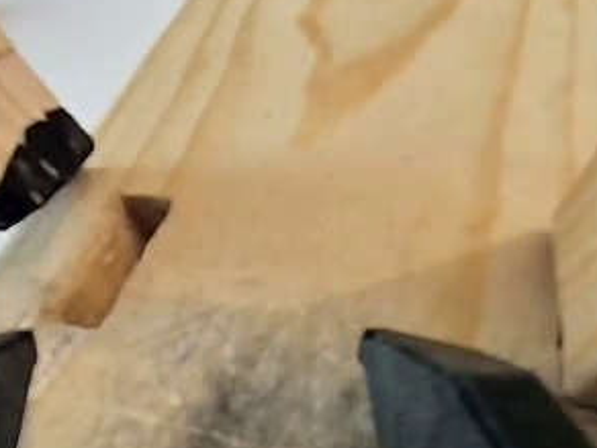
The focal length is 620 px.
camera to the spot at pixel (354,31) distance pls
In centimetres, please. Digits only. 18.7
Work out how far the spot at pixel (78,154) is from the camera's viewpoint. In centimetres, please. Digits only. 14.0
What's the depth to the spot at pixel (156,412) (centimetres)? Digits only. 9.3
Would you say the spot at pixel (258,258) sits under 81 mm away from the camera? no
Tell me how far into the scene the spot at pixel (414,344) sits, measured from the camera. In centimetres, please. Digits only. 8.9
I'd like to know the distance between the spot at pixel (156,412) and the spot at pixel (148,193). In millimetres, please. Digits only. 60
